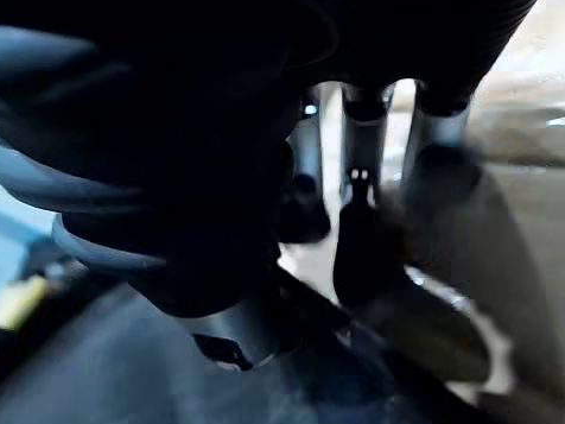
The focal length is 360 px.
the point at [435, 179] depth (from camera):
10.8 cm
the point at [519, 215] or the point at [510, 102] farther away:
the point at [510, 102]
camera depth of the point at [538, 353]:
7.3 cm
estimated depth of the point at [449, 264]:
9.4 cm
